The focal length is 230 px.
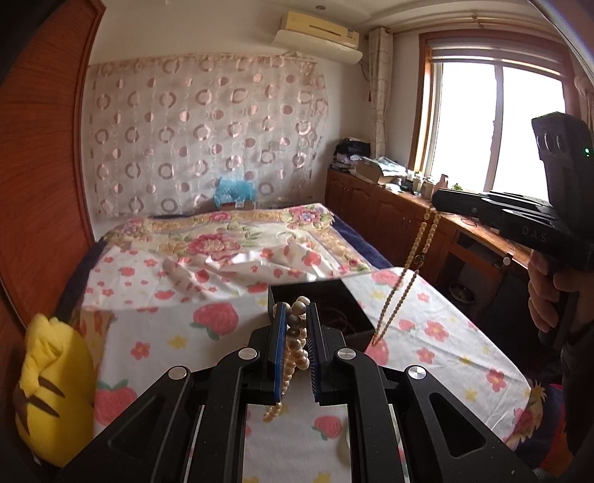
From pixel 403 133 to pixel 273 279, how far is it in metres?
1.88

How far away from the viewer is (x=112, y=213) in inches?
61.71

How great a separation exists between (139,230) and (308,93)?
72.87 inches

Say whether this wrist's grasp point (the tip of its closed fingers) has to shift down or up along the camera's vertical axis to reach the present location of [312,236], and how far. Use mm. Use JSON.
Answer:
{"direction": "up", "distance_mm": 125}

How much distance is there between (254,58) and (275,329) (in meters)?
2.23

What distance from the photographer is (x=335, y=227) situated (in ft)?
4.65

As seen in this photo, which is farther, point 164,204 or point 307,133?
point 307,133

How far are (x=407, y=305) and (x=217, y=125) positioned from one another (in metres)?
1.96

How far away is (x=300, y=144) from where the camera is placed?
6.614ft

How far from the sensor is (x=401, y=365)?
0.973 feet

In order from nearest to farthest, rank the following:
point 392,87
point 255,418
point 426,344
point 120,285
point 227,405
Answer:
point 227,405
point 255,418
point 426,344
point 120,285
point 392,87

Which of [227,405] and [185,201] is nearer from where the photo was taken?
[227,405]

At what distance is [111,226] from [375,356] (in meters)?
2.21

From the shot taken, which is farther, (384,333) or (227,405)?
(384,333)

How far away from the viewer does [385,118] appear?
185.6 cm

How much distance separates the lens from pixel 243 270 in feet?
2.89

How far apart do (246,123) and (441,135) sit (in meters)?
1.75

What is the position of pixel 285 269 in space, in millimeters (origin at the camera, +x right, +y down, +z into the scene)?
(-41, 64, 851)

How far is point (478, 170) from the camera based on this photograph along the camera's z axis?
4.229 ft

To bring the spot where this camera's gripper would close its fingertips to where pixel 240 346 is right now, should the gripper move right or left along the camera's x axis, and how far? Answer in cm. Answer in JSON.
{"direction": "left", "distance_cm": 8.2}

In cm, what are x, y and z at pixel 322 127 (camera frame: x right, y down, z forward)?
(25.2, -124.3, 201.3)

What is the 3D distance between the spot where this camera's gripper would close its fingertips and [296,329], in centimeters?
1.1

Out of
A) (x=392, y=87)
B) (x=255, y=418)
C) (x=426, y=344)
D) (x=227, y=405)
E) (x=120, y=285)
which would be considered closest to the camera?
(x=227, y=405)

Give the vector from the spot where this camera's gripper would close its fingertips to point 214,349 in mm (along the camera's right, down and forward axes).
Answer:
(-120, 106, 166)

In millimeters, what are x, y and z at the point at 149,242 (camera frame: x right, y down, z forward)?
(-770, -52, 1013)

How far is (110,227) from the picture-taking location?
154.1 centimetres

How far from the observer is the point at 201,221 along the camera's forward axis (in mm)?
1292
